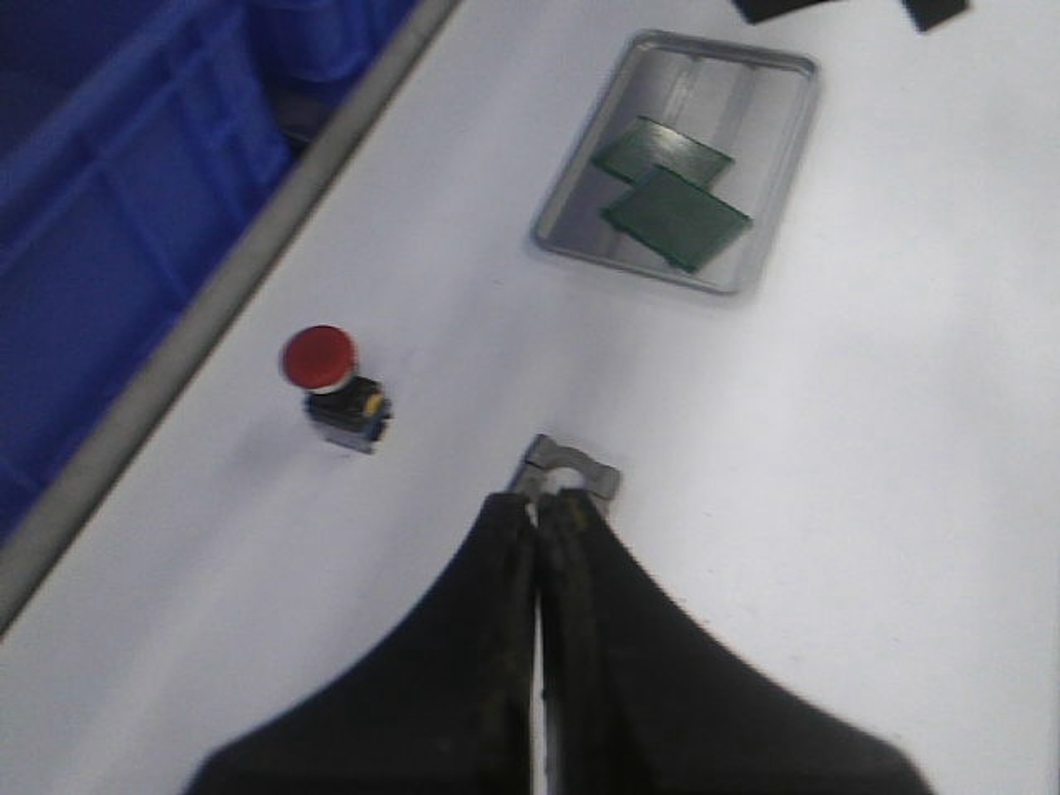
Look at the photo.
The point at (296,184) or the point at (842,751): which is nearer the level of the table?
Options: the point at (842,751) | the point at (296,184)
the point at (296,184)
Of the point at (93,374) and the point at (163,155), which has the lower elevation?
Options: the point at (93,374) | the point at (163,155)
the point at (93,374)
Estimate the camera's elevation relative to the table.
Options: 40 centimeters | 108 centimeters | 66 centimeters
40 centimeters
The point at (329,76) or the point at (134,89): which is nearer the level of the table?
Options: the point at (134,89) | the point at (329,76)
the point at (329,76)
